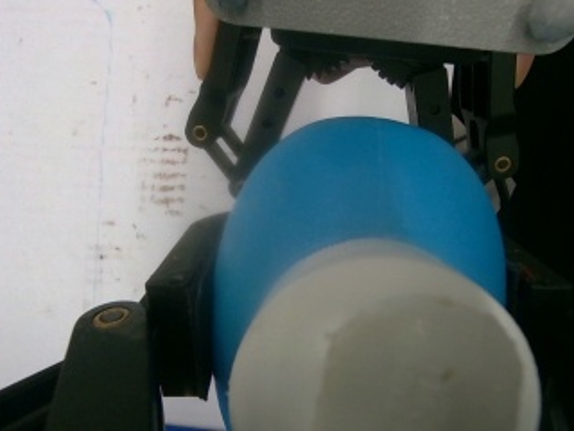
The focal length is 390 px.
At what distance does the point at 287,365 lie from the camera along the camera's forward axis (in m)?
0.052

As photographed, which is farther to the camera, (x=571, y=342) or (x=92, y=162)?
(x=92, y=162)

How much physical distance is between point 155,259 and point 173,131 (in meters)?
0.115

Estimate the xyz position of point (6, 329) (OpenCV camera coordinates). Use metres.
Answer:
(-0.261, 0.106, 0.368)

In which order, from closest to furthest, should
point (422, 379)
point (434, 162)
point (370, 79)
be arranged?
point (422, 379), point (434, 162), point (370, 79)

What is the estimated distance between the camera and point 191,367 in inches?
3.00

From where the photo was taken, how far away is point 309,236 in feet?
0.217

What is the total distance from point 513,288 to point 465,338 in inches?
1.38

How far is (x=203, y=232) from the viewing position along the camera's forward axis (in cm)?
9.8

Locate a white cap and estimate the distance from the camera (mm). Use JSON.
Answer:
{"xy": [386, 351], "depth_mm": 50}

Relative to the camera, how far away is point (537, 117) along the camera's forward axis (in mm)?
424

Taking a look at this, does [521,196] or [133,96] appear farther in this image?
[521,196]

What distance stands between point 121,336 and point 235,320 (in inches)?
0.77

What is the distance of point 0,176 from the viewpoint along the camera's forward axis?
0.359 metres

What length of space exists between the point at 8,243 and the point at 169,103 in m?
0.197

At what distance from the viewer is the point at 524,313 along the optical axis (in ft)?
0.239

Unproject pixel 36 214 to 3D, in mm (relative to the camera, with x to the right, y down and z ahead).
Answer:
(-227, -1, 360)

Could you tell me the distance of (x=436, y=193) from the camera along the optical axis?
6.9 cm
